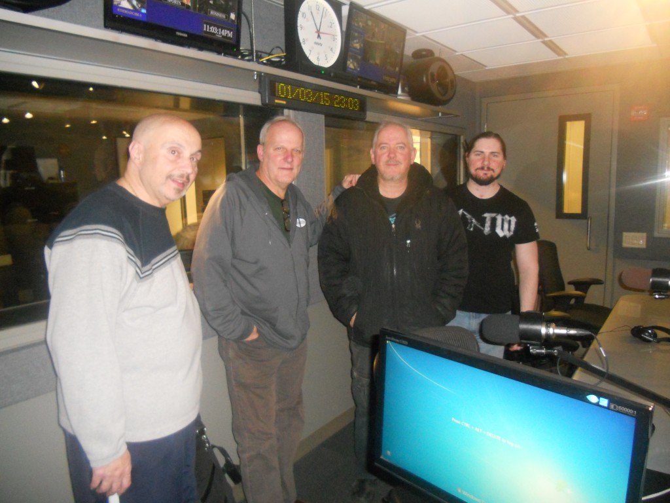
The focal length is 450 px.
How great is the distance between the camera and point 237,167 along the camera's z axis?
2.43 meters

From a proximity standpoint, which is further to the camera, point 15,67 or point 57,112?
point 57,112

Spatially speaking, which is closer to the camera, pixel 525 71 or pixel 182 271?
pixel 182 271

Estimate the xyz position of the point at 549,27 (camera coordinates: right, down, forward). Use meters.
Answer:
(1.43, -1.49, 2.97)

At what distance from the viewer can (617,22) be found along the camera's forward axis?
2.90m

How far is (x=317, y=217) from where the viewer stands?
2209 mm

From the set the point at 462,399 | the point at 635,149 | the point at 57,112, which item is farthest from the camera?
the point at 635,149

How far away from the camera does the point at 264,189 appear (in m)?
1.90

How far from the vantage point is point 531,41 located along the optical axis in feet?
10.8

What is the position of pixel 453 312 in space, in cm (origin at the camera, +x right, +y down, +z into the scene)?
(57, 29, 215)

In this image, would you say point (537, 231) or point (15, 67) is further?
point (537, 231)

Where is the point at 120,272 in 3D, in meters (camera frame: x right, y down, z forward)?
(-0.54, 0.05, 1.12)

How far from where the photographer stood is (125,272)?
1.14 meters

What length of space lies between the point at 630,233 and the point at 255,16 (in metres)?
3.76

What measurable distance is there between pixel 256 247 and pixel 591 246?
3.74 meters

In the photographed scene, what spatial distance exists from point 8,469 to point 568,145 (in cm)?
473

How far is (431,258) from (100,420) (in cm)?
150

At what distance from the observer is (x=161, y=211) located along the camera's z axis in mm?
1340

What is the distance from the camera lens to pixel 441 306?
2123mm

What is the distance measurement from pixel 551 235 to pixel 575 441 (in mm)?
4158

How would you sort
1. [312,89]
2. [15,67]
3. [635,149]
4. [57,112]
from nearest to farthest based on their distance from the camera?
[15,67] < [57,112] < [312,89] < [635,149]

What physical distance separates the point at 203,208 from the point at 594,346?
6.66 feet

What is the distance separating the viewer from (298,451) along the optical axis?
2.54 meters
